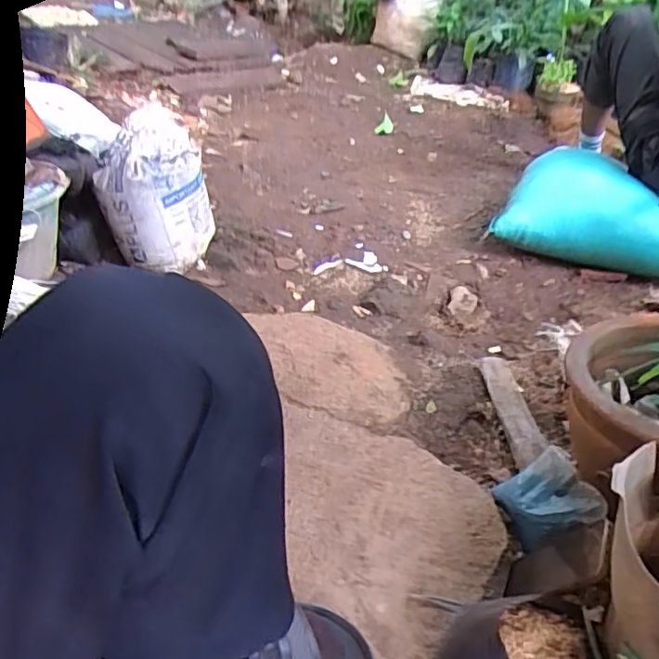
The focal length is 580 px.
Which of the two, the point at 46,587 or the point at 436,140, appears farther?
the point at 436,140

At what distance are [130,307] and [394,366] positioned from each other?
84.8cm

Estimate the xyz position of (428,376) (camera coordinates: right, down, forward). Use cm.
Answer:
(19.0, 9.0, 111.7)

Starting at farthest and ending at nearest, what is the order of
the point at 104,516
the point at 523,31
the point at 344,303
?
the point at 523,31, the point at 344,303, the point at 104,516

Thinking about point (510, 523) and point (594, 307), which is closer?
point (510, 523)

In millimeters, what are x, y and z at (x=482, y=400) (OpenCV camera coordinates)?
(276, 128, 1053)

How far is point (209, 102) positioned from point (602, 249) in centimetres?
144.7

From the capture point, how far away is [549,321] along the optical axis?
4.291 ft

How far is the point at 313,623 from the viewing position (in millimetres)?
636

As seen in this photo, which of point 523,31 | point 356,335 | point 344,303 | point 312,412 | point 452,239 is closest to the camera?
point 312,412

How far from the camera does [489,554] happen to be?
75.0 cm

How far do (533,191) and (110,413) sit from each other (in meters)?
1.445

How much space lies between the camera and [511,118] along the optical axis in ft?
7.487

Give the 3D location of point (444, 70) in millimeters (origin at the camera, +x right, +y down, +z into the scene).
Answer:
(476, -1077, 2418)

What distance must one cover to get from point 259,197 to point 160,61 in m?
1.025

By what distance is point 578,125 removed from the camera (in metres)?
2.140

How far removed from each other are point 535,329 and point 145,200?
0.901 m

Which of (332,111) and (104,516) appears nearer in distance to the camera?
(104,516)

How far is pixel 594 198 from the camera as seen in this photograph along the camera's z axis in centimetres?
141.6

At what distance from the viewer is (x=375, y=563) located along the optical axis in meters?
0.733

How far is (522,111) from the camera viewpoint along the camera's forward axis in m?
2.279

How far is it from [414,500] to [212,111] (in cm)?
170.5

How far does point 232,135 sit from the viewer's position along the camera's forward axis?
195.7 centimetres
